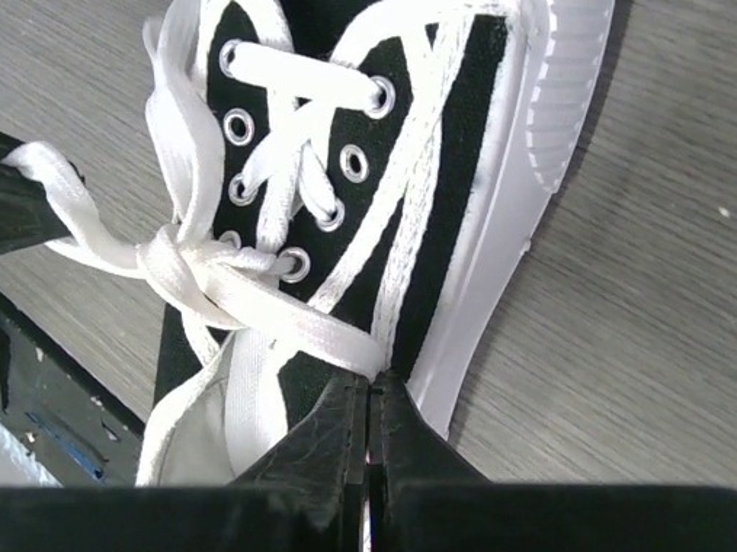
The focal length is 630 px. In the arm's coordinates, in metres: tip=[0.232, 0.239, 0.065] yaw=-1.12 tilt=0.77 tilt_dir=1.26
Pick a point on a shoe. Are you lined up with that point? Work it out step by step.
Shoe: at (368, 102)
Spot straight below the gripper: (473, 307)
Gap right in the picture ≈ -0.003 m
Gap up in the picture ≈ 0.062 m
Picture right, in the arm's axes = (cos(yaw), sin(yaw)) = (cos(-1.12), sin(-1.12)) = (0.436, -0.900)
Picture up, in the arm's axes = (-sin(yaw), cos(yaw)) = (0.900, 0.436)
Move = gap right * picture right + gap up * picture up = -0.003 * (0.436, -0.900) + 0.062 * (0.900, 0.436) = (0.054, 0.030) m
Target = tip + move = (0.232, 0.239) + (0.054, 0.030) = (0.286, 0.269) m
Distance to move = sqrt(0.054^2 + 0.030^2) = 0.062 m
Lined up (within 0.02 m)? 0.062 >= 0.02, so no
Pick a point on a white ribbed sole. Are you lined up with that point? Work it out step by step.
White ribbed sole: at (561, 61)
Spot straight below the gripper: (473, 307)
Gap right in the picture ≈ 0.030 m
Gap up in the picture ≈ 0.070 m
Picture right, in the arm's axes = (cos(yaw), sin(yaw)) = (cos(-1.12), sin(-1.12)) = (0.436, -0.900)
Picture up, in the arm's axes = (-sin(yaw), cos(yaw)) = (0.900, 0.436)
Move = gap right * picture right + gap up * picture up = 0.030 * (0.436, -0.900) + 0.070 * (0.900, 0.436) = (0.076, 0.004) m
Target = tip + move = (0.232, 0.239) + (0.076, 0.004) = (0.308, 0.243) m
Distance to move = sqrt(0.076^2 + 0.004^2) = 0.076 m
Lined up (within 0.02 m)? 0.076 >= 0.02, so no
